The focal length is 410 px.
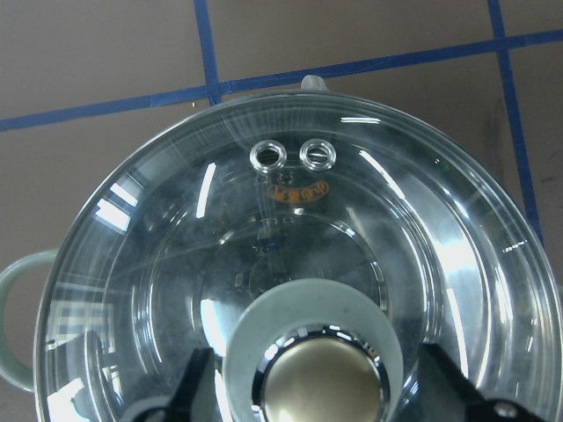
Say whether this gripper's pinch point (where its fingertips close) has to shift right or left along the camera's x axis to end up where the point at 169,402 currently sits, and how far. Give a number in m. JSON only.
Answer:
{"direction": "left", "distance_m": 0.044}

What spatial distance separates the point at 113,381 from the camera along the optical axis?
7.80 inches

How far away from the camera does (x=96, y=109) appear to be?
1.051ft

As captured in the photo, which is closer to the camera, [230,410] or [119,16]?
[230,410]

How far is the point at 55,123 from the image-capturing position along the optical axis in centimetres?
31.8

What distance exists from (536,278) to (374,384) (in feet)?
0.365

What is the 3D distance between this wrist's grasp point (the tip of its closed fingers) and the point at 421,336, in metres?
0.113

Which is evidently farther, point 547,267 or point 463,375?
point 547,267

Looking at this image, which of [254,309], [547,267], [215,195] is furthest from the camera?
[215,195]

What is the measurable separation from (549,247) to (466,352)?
0.172 m

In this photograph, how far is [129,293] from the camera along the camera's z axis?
0.211m

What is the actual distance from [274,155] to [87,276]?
106 millimetres

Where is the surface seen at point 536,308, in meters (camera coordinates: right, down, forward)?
(0.118, 0.047, 0.192)

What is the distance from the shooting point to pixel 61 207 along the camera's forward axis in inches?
12.45

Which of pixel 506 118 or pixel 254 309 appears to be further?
pixel 506 118

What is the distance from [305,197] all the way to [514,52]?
0.238 meters

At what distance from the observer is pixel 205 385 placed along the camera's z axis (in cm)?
13.0

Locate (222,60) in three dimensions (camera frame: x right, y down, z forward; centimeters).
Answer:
(-5.2, -11.9, 32.7)

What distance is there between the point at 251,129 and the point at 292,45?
0.545 ft

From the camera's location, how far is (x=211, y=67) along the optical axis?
0.326 meters

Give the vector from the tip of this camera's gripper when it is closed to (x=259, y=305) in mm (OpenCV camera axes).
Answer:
(-21, -24, -9)

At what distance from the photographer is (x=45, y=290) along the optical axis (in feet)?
0.588

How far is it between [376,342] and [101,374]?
0.134 meters

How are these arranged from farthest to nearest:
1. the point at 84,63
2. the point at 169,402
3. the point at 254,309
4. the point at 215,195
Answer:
1. the point at 84,63
2. the point at 215,195
3. the point at 254,309
4. the point at 169,402

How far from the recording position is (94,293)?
0.635 ft

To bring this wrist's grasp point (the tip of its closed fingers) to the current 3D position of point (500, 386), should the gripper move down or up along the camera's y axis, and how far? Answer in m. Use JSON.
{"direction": "down", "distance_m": 0.030}

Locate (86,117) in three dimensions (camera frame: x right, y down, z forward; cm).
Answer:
(-15.8, -7.2, 32.0)
